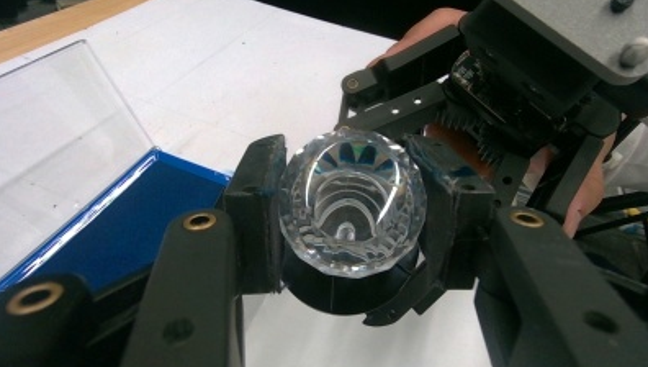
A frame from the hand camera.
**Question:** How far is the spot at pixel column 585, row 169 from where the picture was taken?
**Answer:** Approximately 5.2 inches

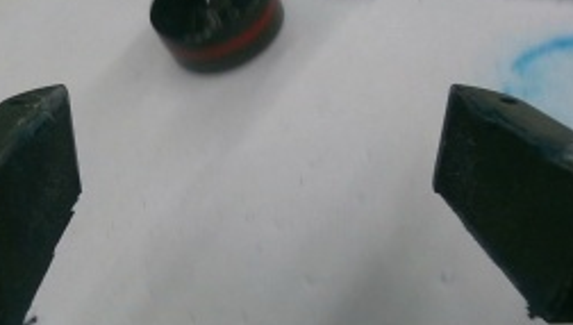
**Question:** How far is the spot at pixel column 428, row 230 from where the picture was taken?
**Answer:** Approximately 5.8 inches

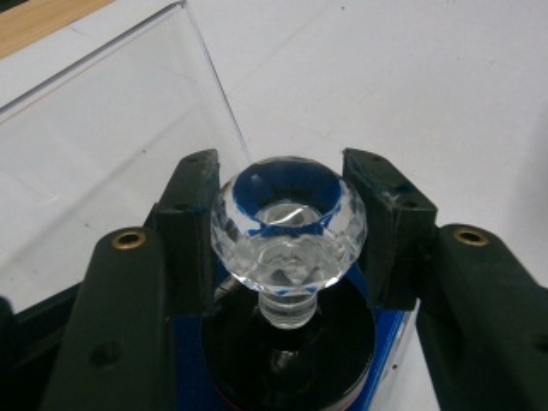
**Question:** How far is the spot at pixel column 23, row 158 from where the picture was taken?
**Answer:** Approximately 7.9 inches

